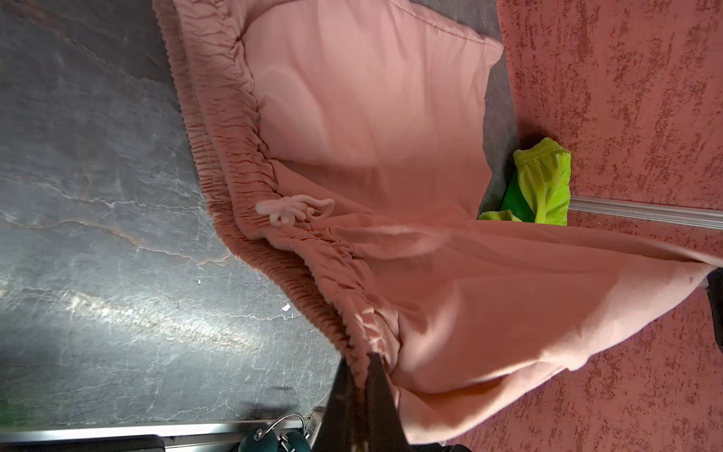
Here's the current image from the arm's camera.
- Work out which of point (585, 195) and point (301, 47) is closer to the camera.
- Point (301, 47) is closer to the camera.
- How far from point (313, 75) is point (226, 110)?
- 86 mm or so.
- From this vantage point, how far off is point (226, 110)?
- About 180 mm from the camera.
